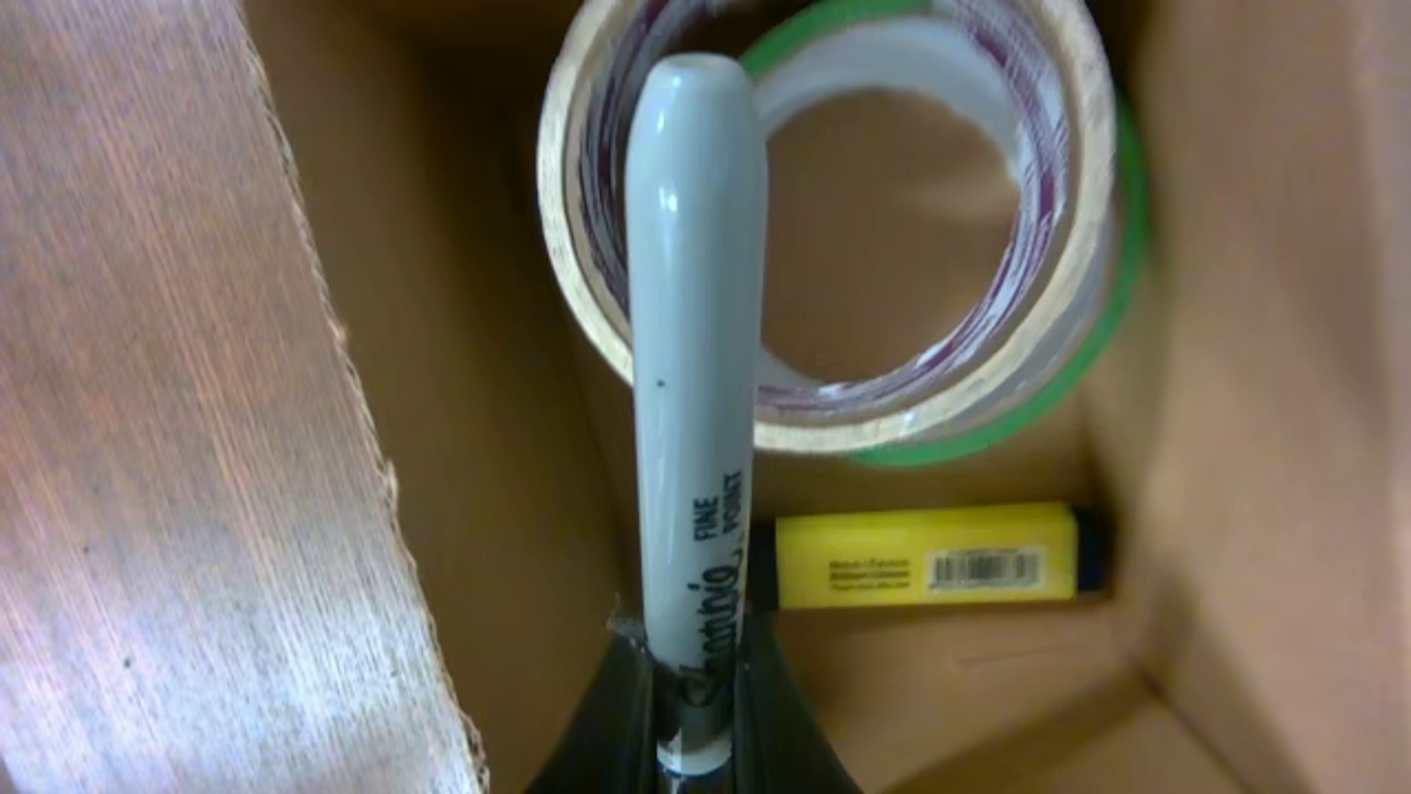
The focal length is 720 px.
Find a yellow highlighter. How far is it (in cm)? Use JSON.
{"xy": [1017, 552], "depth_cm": 18.1}
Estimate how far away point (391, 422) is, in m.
0.108
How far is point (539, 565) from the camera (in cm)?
15.1
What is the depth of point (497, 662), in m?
0.124
